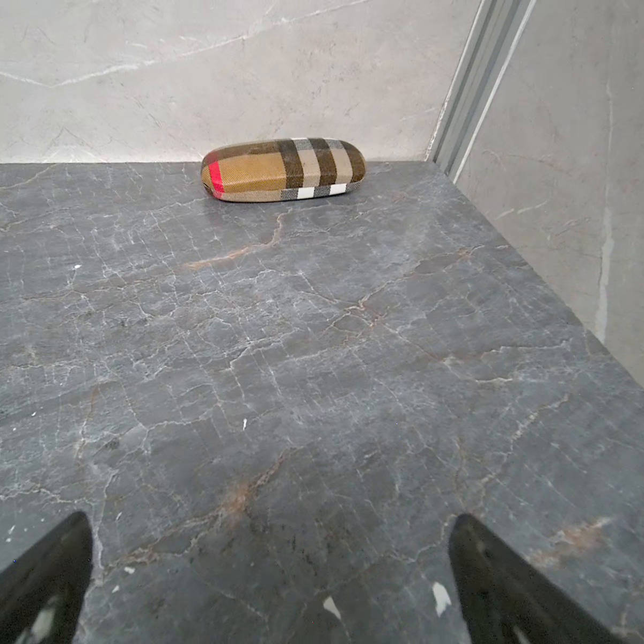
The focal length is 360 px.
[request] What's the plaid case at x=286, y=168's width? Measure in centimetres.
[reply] 5.6 centimetres.
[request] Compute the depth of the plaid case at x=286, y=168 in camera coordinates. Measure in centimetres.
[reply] 33.3 centimetres.
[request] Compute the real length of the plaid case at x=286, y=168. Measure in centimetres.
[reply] 15.9 centimetres.
